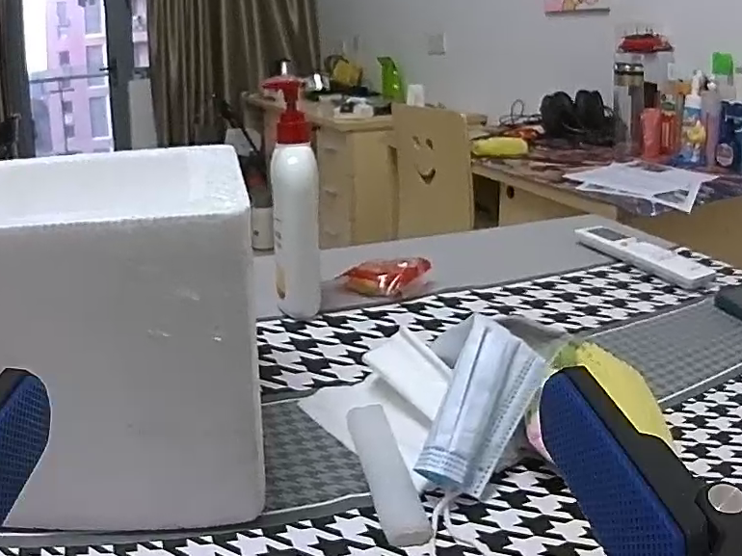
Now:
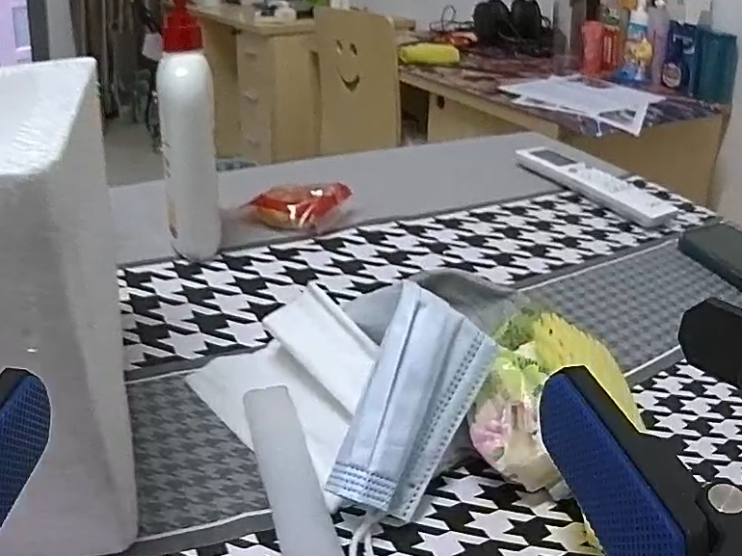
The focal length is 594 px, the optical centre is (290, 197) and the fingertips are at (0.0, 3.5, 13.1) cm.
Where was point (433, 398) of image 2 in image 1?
[497, 400]
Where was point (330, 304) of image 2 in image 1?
[415, 340]
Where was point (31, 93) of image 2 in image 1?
[177, 172]
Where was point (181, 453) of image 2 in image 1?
[296, 455]
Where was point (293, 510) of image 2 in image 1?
[388, 492]
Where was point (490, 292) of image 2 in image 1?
[546, 334]
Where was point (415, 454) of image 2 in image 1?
[483, 444]
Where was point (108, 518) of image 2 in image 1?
[245, 489]
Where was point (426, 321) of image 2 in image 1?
[492, 342]
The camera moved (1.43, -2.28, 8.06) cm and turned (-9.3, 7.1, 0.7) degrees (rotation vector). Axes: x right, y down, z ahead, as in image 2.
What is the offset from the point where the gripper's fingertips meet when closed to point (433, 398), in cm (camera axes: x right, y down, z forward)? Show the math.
Match in image 1: (497, 400)
Lens distortion: too large to triangulate
Depth: about 21.6 cm
Right of the camera: about 5.5 cm
Down from the camera: about 7.8 cm
From the fingertips = (right, down, depth) - fingertips = (5.5, 7.8, 21.6) - (0.0, 3.5, 13.1) = (5.5, 4.3, 8.5) cm
Would closing now pinch that exact spot? no
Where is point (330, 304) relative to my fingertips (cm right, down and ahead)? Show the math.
Match in image 1: (415, 340)
Lens distortion: too large to triangulate
Depth: about 29.1 cm
Right of the camera = (x - centre x) * depth / focal length = (330 - 290) * 29.1 / 594 = 2.0 cm
Down from the camera = (y - centre y) * depth / focal length = (304 - 197) * 29.1 / 594 = 5.2 cm
From the fingertips = (right, down, depth) - fingertips = (2.0, 5.2, 29.1) - (0.0, 3.5, 13.1) = (2.0, 1.7, 16.0) cm
Would closing now pinch that exact spot? no
